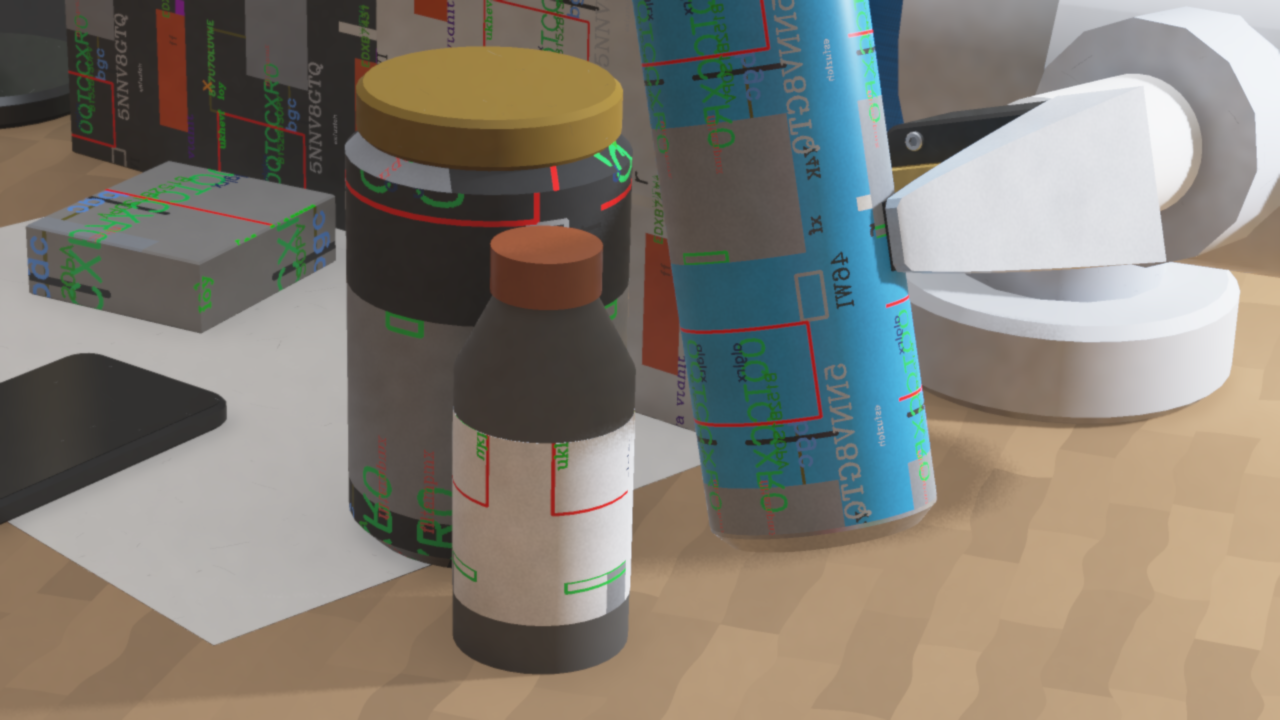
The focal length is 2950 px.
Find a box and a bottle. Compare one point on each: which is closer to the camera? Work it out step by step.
Box: at (181, 245), depth ≈ 103.9 cm
Bottle: at (542, 463), depth ≈ 78.5 cm
Depths: 78.5 < 103.9
Closer: bottle
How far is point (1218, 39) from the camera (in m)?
0.838
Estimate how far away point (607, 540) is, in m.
0.803
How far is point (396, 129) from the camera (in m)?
0.822
